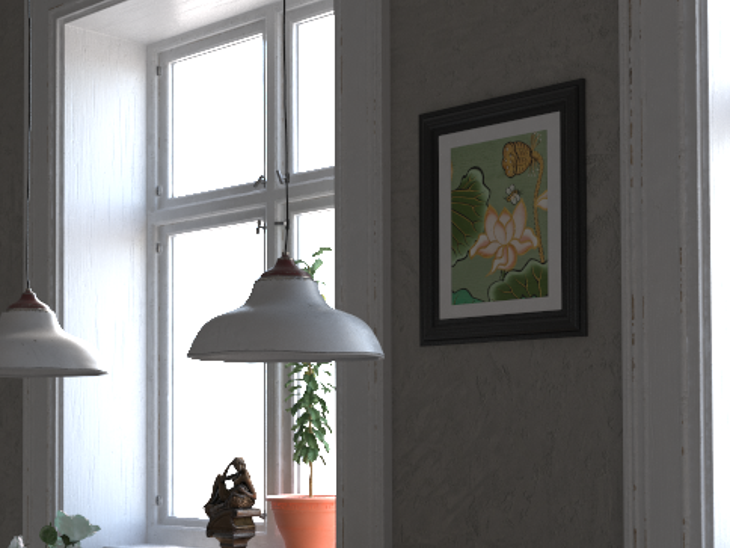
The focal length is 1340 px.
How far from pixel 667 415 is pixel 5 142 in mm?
2998

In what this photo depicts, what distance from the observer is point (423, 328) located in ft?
11.6

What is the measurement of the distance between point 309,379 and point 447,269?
0.81m

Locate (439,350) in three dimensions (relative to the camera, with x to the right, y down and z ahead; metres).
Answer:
(0.20, 0.20, 3.51)

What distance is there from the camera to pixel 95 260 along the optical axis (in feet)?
15.8

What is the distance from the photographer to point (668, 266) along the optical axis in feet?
9.94

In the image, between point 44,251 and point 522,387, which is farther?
point 44,251

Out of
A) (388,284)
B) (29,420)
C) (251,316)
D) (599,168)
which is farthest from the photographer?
(29,420)

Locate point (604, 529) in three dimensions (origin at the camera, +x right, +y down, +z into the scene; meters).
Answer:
(0.56, 0.60, 3.11)

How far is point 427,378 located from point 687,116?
3.16ft

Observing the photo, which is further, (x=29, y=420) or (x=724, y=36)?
(x=29, y=420)

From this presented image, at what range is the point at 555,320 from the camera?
324cm

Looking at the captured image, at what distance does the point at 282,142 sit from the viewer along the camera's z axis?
4.58 metres

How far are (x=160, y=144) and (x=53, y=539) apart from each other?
2.44 meters

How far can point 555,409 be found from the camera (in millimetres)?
3239

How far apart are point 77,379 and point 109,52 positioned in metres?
1.21

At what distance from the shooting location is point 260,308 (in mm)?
2455

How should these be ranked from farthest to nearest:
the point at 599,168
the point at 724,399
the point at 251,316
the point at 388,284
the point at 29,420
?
the point at 29,420 > the point at 388,284 > the point at 599,168 > the point at 724,399 > the point at 251,316

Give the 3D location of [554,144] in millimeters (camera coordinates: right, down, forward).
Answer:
(460, -313, 3301)

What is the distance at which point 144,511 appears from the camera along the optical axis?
16.0ft

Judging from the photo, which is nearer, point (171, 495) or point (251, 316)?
point (251, 316)

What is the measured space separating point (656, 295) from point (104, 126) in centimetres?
253

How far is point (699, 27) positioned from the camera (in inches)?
120
